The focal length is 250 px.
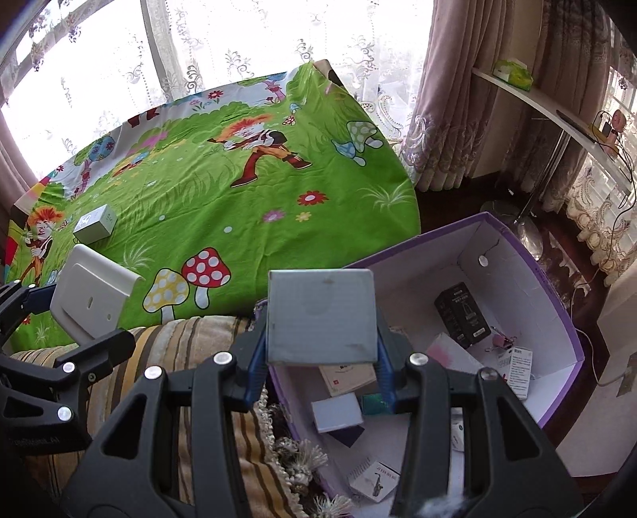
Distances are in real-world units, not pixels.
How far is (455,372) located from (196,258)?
0.265 m

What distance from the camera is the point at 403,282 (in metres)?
0.307

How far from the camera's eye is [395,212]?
27.4 centimetres

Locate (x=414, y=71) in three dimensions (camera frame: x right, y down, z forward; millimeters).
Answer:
(354, -673, 713)

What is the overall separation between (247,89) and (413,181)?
30.86 inches

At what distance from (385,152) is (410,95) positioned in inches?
30.22

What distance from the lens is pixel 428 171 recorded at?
38.11 inches

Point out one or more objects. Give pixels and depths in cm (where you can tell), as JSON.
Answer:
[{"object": "black carton", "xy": [462, 314], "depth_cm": 26.2}, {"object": "small white box", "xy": [336, 410], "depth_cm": 19.2}, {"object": "square grey box", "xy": [321, 316], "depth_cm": 9.4}, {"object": "purple storage box", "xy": [557, 302]}]

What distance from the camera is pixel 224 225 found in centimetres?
27.8

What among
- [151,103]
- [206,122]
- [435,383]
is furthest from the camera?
[151,103]

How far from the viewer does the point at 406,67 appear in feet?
2.276

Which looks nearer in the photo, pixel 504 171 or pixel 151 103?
pixel 151 103

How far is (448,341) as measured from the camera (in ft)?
0.812

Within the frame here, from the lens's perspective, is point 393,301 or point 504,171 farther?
point 504,171

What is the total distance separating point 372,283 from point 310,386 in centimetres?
20.1

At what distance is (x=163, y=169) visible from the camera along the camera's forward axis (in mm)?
381

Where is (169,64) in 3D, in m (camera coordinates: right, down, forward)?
(-0.450, -0.539, 0.459)

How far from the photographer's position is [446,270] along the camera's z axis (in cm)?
34.2
